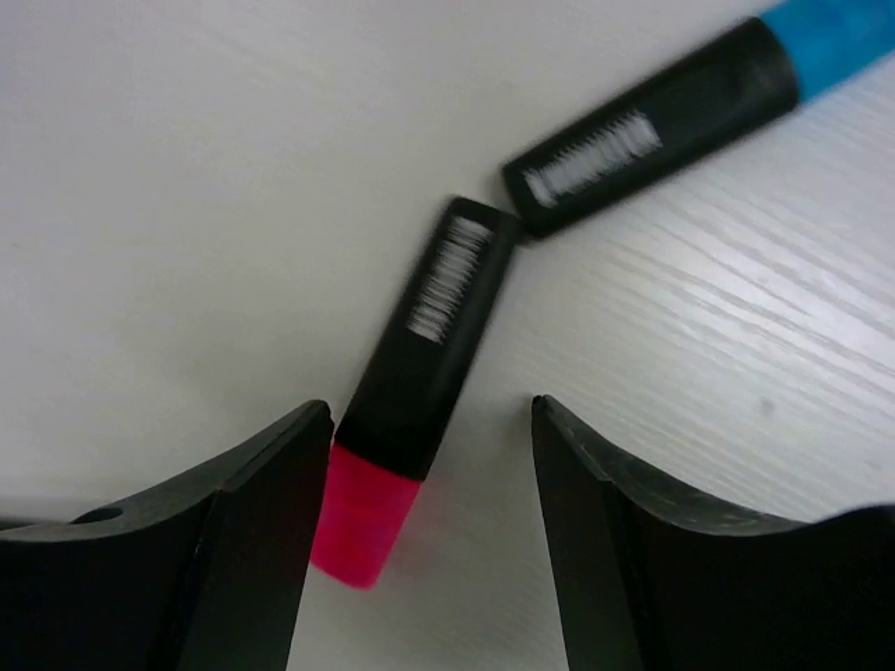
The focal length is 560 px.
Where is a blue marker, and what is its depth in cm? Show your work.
Location: (788, 55)
Edges: (681, 60), (726, 144)
Size in the image = √((726 − 681)² + (144 − 60)²) = 95 px
True size ≈ 2.3 cm
Depth = focal length × true size ÷ size in the image = 560 × 2.3 ÷ 95 = 13.6 cm
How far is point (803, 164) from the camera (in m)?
0.140
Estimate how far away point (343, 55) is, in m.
0.156
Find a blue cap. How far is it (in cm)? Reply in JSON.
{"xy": [834, 38], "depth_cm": 12.5}
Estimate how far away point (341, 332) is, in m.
0.154
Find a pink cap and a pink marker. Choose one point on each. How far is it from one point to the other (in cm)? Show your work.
Pink cap: at (368, 499), depth ≈ 13.8 cm
Pink marker: at (389, 432), depth ≈ 13.8 cm
Difference in the image plane ≈ 1.8 cm
Depth difference = 13.8 − 13.8 = 0.0 cm
Straight-line distance = √(difference in the image plane² + depth difference²) = √(1.8² + 0.0²) = 1.8 cm
